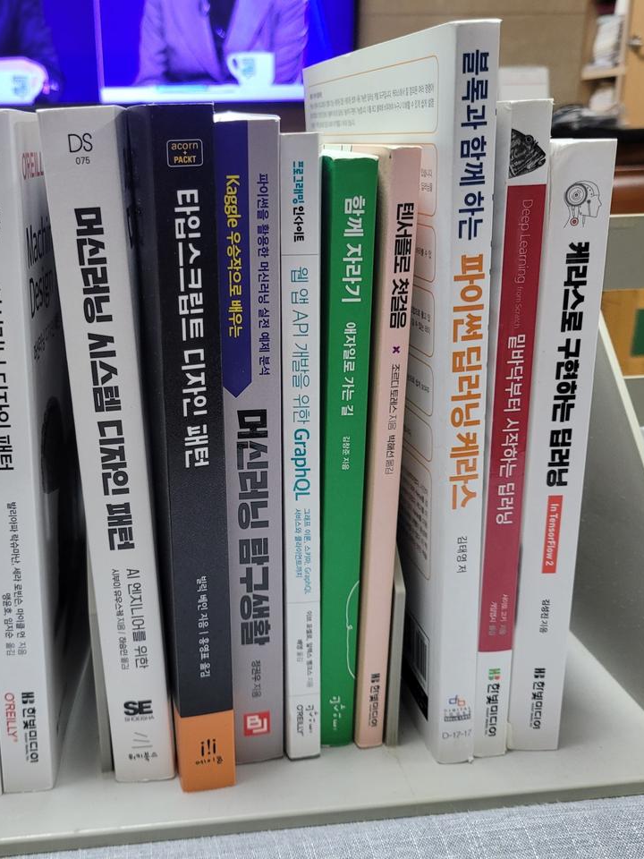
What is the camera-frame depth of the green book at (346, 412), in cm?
37.0
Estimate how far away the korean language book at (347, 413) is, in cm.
37.0
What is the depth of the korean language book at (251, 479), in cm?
37.3
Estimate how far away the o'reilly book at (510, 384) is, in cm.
37.5
